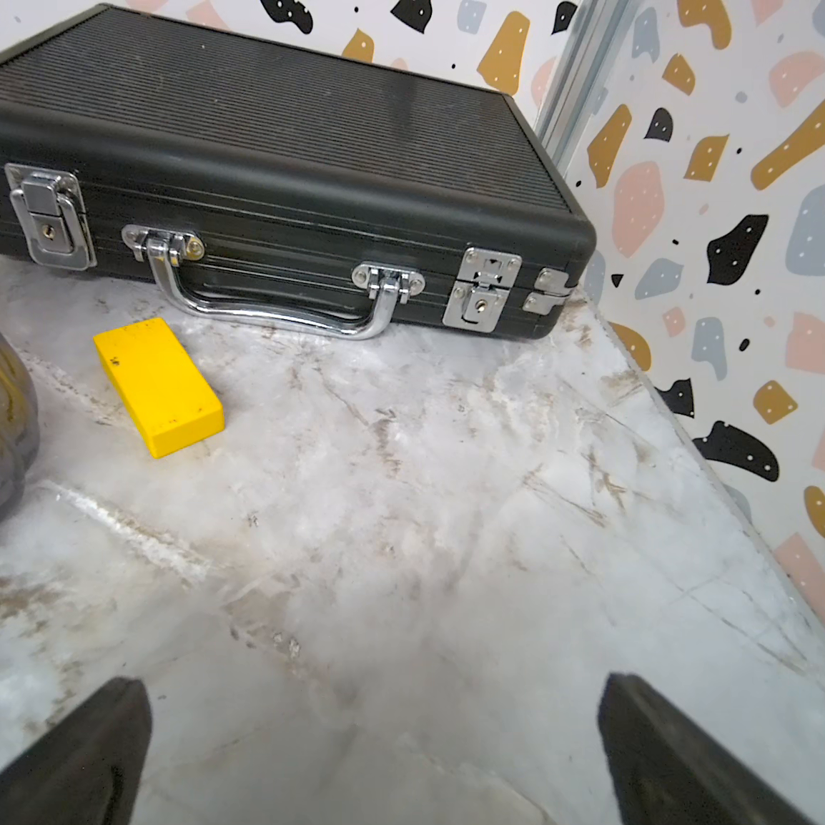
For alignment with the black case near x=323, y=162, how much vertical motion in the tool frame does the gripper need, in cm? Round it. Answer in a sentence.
In the gripper's frame, the black case near x=323, y=162 sits relative to its pointing line, up or down, at 9 cm up.

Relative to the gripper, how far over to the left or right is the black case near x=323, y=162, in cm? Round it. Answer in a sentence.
The lateral shift required before the jaws line up with the black case near x=323, y=162 is 3 cm left.

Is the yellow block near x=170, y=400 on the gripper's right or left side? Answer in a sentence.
To bring the tool in line with the yellow block near x=170, y=400, nudge it left.

